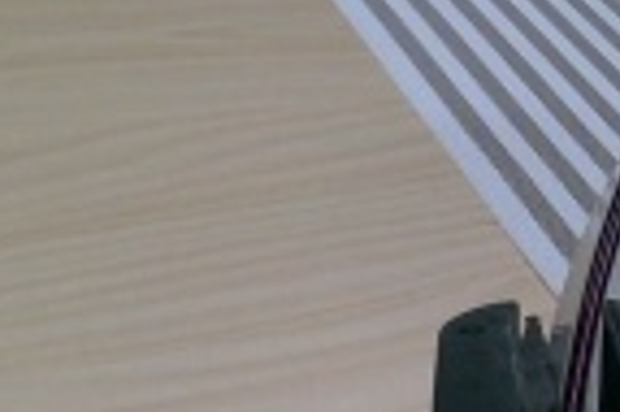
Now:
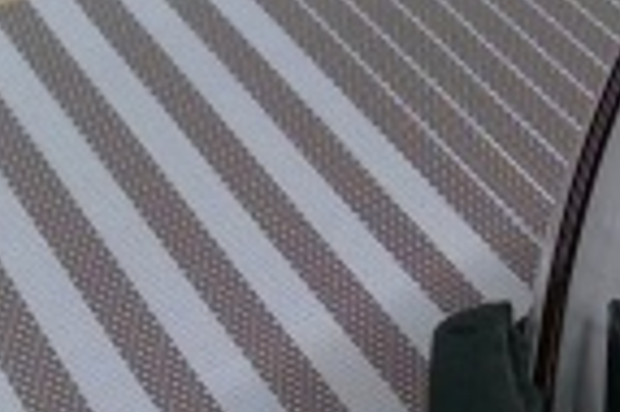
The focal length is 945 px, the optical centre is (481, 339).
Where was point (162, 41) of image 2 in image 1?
[559, 9]
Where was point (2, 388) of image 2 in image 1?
[499, 115]
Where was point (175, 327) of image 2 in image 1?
[582, 118]
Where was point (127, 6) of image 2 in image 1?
out of view
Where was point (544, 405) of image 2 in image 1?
on the gripper
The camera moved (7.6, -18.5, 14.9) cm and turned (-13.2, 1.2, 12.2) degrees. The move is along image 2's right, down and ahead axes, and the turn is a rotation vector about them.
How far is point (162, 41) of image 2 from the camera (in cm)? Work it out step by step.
Same point in image 1: (559, 9)
Lens distortion: small
With the camera's turn undone = (559, 9) rotated by (13.2, -1.2, -12.2) degrees = (442, -268)
Shift in y = -268 - 41 = -309 px
Pixels from centre = -268 - 339 = -607 px
Depth = (focal length * move down - pixels from centre * move ahead) / shift = (945 * (-18.5) - (-607) * 14.9) / (-309) = (-17482.5 - (-9044.3)) / (-309) = -8438.2 / (-309) = 27.3 cm
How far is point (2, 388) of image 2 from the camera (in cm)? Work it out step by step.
Same point in image 1: (499, 115)
Lens distortion: small
With the camera's turn undone = (499, 115) rotated by (13.2, -1.2, -12.2) degrees = (403, -128)
Shift in y = -128 - 388 = -516 px
Pixels from centre = -128 - 339 = -467 px
Depth = (focal length * move down - pixels from centre * move ahead) / shift = (945 * (-18.5) - (-467) * 14.9) / (-516) = (-17482.5 - (-6958.3)) / (-516) = -10524.2 / (-516) = 20.4 cm
